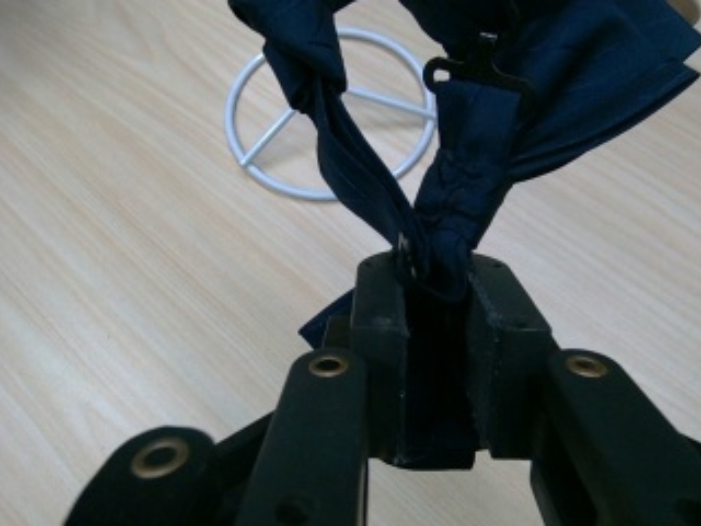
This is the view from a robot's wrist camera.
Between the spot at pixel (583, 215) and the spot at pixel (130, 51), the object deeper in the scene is the spot at pixel (130, 51).
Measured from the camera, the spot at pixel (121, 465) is 5.7 cm away.
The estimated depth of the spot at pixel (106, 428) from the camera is 24.7 cm.
